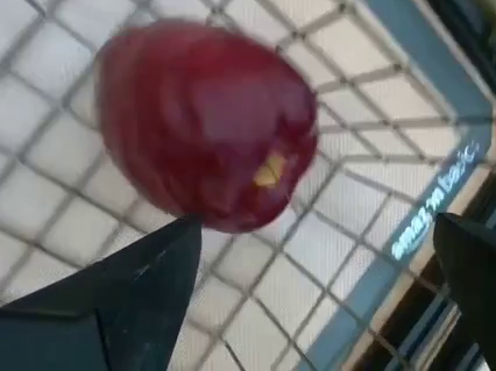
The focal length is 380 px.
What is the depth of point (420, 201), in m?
0.235
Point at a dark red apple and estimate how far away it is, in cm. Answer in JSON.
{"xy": [207, 102], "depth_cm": 10.6}
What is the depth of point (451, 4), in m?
0.204
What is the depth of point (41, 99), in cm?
15.6
